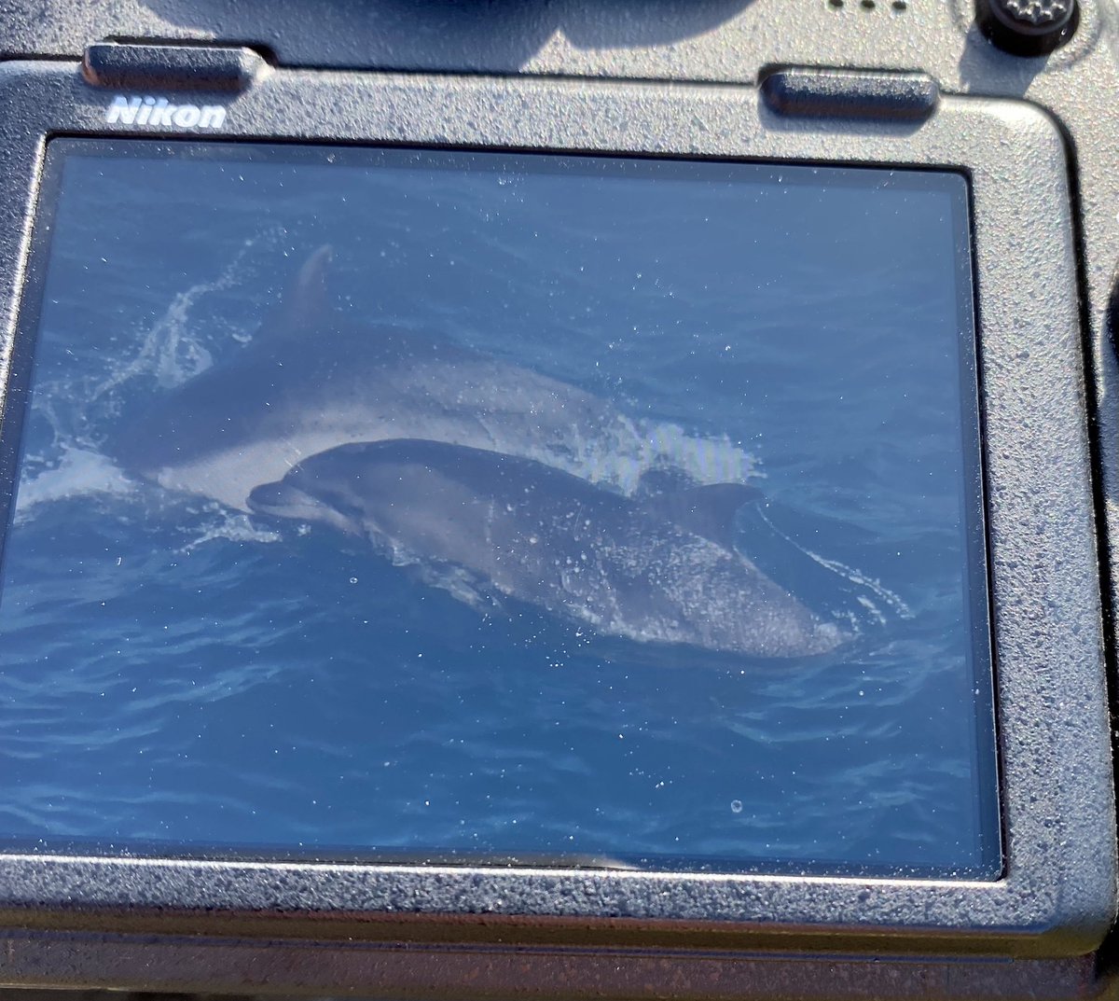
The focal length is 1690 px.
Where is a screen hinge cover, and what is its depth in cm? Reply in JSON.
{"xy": [172, 66], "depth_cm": 12.0}
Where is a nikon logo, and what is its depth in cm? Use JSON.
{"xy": [163, 113], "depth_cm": 11.9}
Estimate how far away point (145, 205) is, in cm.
11.7
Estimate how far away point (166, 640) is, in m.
0.108
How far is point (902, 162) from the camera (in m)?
0.119
